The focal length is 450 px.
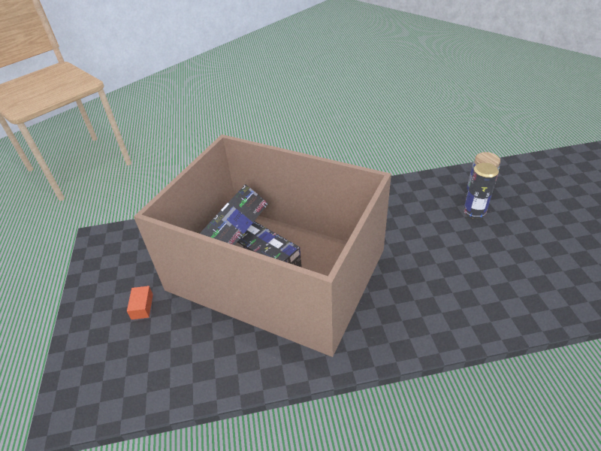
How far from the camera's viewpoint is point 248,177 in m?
1.07

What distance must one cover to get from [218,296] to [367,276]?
311mm

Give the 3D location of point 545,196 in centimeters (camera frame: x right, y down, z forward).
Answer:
(62.0, -7.3, 114.5)

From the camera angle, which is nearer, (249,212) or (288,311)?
(288,311)

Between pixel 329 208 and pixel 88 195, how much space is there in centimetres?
167.2

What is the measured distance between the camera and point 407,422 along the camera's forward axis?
1.36 meters

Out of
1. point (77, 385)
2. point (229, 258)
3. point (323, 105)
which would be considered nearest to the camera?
point (229, 258)

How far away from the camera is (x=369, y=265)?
93.9cm

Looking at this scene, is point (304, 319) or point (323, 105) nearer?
point (304, 319)

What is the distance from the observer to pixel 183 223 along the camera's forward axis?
975 mm

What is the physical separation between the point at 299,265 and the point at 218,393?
31.6 cm

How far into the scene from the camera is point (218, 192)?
1069 millimetres

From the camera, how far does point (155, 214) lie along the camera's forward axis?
34.79 inches

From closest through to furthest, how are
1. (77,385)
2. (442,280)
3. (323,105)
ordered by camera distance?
(77,385)
(442,280)
(323,105)

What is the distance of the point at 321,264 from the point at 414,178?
1.300 feet

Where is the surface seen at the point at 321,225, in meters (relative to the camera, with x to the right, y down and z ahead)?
(0.050, -0.001, 1.067)

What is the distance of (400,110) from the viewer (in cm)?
267.9

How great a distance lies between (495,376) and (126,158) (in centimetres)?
199.6

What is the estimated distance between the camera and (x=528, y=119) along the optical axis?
2.52 meters

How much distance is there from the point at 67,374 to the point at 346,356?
1.742ft

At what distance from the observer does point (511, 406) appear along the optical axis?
1.38m

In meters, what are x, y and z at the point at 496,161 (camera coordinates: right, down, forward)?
(0.474, -0.156, 1.097)

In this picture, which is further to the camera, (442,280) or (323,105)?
(323,105)
